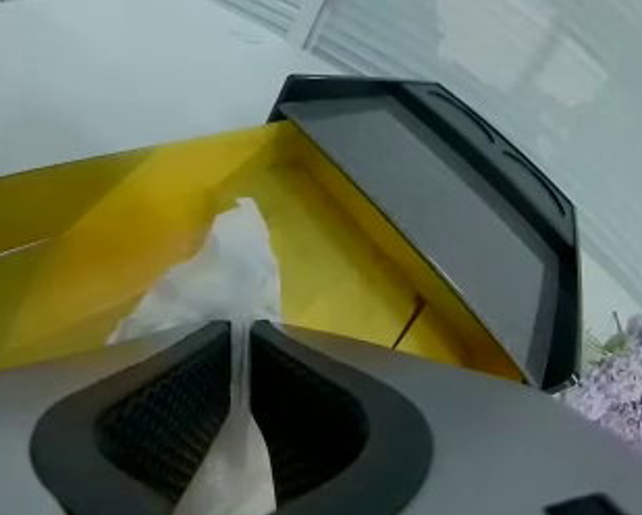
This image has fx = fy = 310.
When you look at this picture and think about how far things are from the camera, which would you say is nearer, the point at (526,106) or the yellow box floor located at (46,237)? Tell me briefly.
The nearer one is the yellow box floor located at (46,237).
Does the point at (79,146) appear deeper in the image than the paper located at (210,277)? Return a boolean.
True
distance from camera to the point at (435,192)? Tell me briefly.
Approximately 195 millimeters.
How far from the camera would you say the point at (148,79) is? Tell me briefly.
I'd estimate 213 millimeters.
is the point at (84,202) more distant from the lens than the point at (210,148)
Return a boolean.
False
